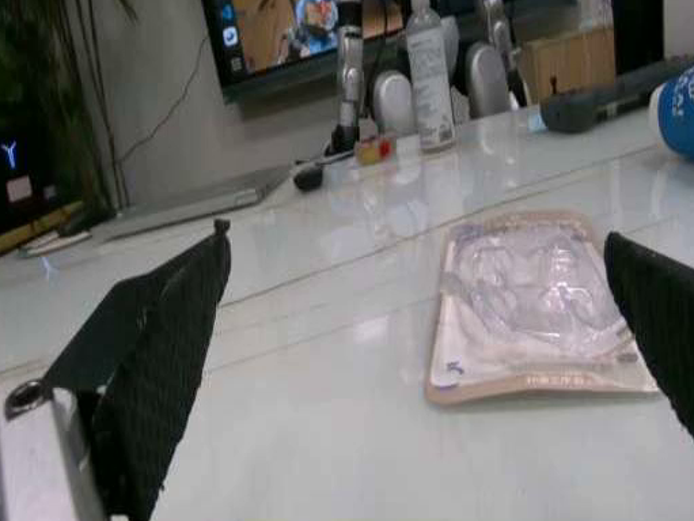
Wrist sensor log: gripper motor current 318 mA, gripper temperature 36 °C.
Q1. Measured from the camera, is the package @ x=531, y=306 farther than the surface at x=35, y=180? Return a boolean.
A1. False

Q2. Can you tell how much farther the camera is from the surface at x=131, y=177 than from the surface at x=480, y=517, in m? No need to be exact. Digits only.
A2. 2.59

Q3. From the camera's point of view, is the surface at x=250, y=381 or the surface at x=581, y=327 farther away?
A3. surface at x=250, y=381

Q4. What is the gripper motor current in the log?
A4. The gripper motor current is 318 mA.

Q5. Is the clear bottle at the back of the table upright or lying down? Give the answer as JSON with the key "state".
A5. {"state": "upright"}

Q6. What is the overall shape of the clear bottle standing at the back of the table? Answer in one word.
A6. Cylindrical

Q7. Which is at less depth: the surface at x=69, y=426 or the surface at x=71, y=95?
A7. surface at x=69, y=426

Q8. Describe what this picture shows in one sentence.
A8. A gripper with two dark, textured fingers is held over a shiny white table with a flat package with a clear plastic front on it, and a bottle, a screen and other items are in the background.

